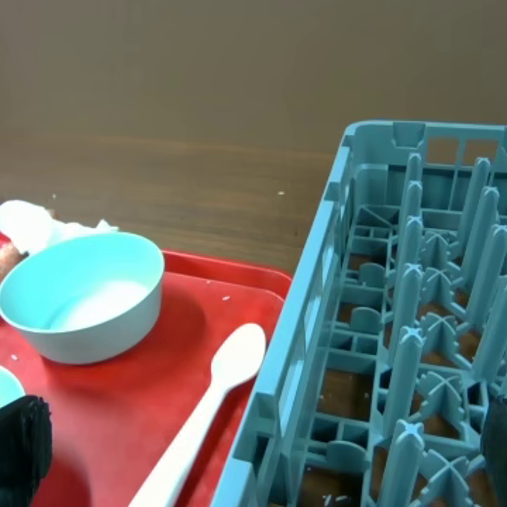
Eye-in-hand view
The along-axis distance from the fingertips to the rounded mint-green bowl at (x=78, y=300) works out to 10.0 inches.
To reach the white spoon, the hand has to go left.
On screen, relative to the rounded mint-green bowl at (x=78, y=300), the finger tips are lower.
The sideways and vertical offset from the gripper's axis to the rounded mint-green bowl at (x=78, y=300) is 6.2 inches left and 4.8 inches down.
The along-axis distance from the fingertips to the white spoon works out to 7.0 inches.
